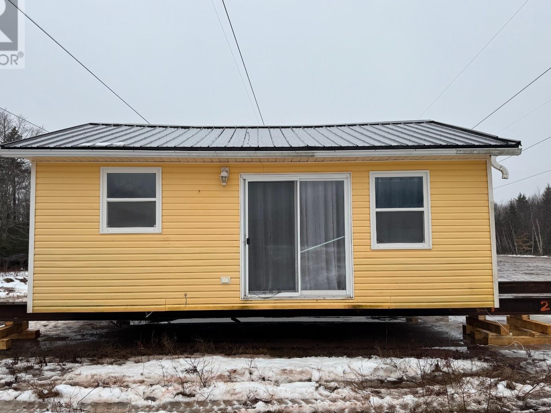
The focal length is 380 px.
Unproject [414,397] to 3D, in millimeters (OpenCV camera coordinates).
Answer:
(1508, 2072, 4079)

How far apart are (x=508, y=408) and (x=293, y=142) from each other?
4764mm

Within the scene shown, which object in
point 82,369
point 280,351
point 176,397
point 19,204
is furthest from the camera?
point 19,204

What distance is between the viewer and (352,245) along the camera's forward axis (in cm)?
630

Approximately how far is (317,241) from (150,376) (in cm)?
328

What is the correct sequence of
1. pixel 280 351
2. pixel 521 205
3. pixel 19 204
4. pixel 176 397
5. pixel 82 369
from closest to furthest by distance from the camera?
pixel 176 397, pixel 82 369, pixel 280 351, pixel 19 204, pixel 521 205

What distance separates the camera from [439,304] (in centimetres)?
619

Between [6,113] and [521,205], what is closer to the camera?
[6,113]

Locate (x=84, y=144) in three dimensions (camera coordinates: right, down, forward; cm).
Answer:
(-306, -100, 599)

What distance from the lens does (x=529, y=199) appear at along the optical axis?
59816 mm

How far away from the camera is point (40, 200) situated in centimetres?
613

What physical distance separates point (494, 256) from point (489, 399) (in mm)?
2863

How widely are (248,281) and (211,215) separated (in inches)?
49.6

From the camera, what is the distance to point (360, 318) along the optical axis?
8.87m

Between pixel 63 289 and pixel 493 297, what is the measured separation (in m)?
6.99

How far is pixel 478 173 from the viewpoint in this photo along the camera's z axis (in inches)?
251

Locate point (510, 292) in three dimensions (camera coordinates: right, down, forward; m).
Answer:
(4.31, 1.58, 7.01)

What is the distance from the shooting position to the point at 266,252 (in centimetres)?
641

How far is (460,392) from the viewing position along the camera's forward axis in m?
4.16

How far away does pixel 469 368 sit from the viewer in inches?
194

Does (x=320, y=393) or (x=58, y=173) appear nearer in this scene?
(x=320, y=393)

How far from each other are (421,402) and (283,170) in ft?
12.7

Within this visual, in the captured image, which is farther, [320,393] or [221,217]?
[221,217]
